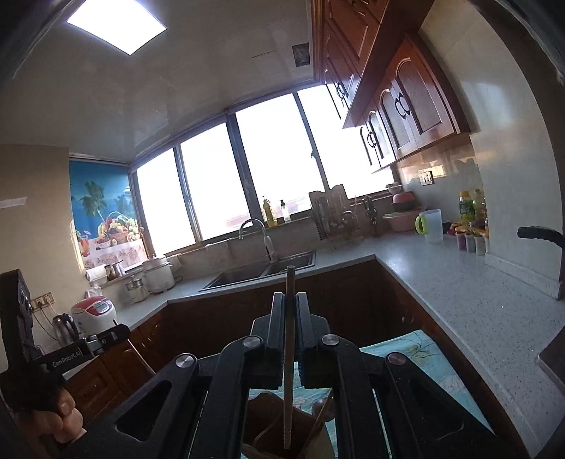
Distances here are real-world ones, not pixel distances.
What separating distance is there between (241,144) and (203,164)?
42.9 cm

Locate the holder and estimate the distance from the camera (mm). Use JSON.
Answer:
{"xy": [261, 424], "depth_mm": 241}

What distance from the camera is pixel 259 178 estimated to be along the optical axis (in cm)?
187.7

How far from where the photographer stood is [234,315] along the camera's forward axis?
129.3 centimetres

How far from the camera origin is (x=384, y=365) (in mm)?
64

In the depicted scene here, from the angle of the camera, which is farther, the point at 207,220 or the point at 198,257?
the point at 207,220

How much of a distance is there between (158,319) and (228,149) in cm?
158.1

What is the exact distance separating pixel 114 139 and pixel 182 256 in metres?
1.358

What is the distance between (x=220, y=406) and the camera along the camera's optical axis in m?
0.046

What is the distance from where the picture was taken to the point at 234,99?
5.485 ft

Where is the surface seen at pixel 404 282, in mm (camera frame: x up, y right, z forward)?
(-143, 416, 681)

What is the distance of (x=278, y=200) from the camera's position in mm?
1811

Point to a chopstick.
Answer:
[289, 388]

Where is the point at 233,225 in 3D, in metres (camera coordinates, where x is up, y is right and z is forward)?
(0.156, -0.494, 1.979)

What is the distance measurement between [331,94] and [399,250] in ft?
4.450

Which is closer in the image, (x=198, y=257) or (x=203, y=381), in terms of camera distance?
(x=203, y=381)

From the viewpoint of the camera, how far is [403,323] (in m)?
0.776

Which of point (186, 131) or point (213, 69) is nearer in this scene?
point (213, 69)

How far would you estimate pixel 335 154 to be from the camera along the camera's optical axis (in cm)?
175.5
